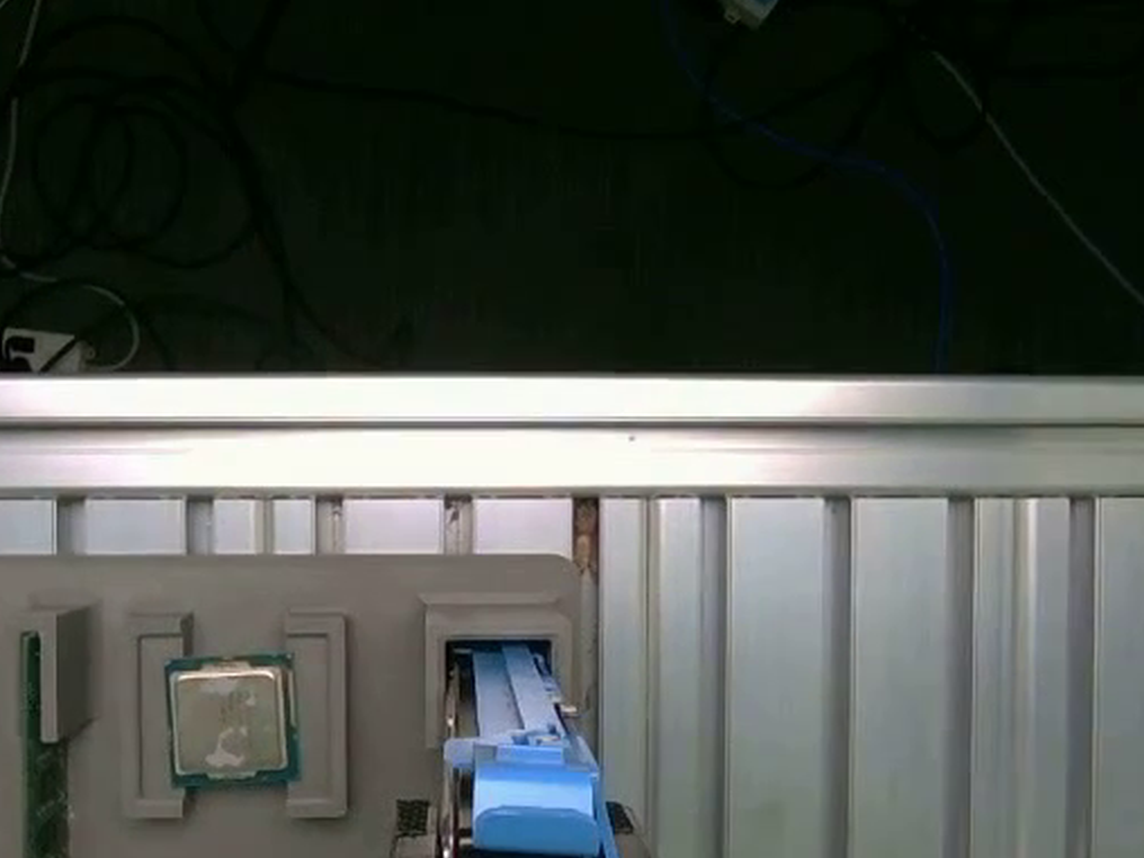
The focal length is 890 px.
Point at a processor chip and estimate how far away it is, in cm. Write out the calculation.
Position in the image: (233, 703)
Opposite edges: (229, 658), (235, 782)
Apparent size = sqrt((235 - 229)^2 + (782 - 658)^2) = 124 px
True size: about 3.6 cm
Depth = focal length * true size / apparent size = 890 * 3.6 / 124 = 25.8 cm
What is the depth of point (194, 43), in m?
1.076
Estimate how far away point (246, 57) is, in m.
1.076
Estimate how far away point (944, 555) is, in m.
0.280
